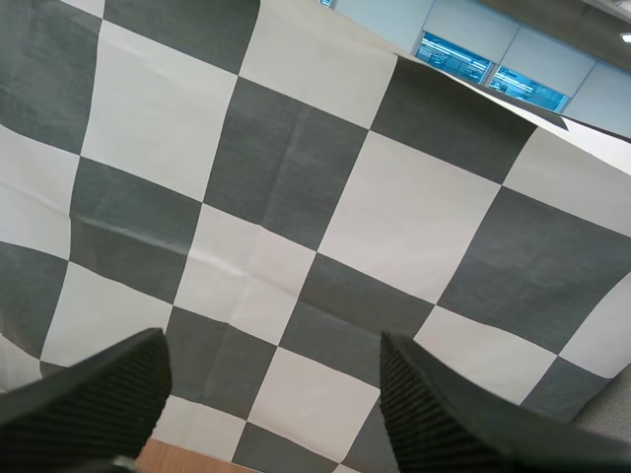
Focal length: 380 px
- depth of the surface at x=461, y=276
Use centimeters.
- 43.9 centimeters.
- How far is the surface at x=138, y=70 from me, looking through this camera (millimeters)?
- 413 millimeters.
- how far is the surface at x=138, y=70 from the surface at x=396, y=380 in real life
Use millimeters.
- 441 millimeters.
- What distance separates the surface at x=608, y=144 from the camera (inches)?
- 15.8 inches.
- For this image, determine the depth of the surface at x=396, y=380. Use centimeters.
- 9.9 centimeters.
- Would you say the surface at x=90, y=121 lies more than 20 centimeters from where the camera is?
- Yes.
